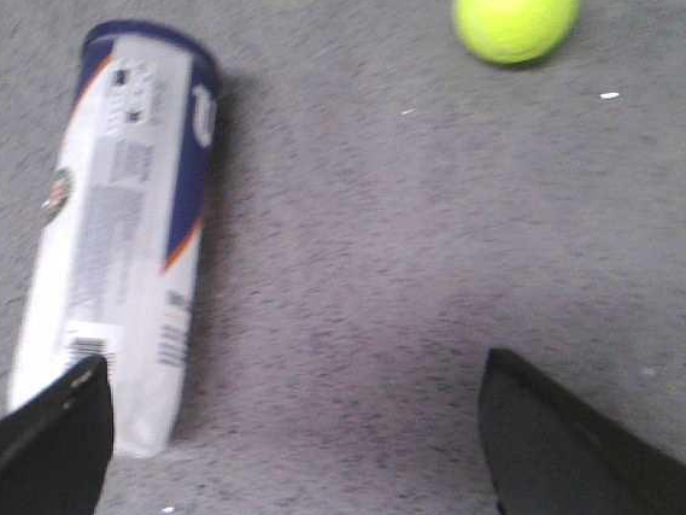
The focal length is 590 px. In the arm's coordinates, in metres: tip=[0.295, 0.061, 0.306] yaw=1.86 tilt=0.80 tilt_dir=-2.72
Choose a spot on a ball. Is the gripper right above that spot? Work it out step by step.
Ball: at (515, 6)
Where the gripper would land: (367, 463)
Offset right in the image: about 0.100 m
Offset up in the image: about 0.235 m
Image right, in the arm's axes = (cos(yaw), sin(yaw)) = (cos(1.86), sin(1.86)) = (-0.285, 0.958)
Image up, in the arm's axes = (-sin(yaw), cos(yaw)) = (-0.958, -0.285)
Move = offset right * image right + offset up * image up = 0.100 * (-0.285, 0.958) + 0.235 * (-0.958, -0.285) = (-0.254, 0.029) m
New position = tip + move = (0.295, 0.061) + (-0.254, 0.029) = (0.041, 0.090) m
Distance to move = sqrt((-0.254)^2 + 0.029^2) = 0.256 m
Lined up (within 0.02 m)? 0.256 >= 0.02, so no
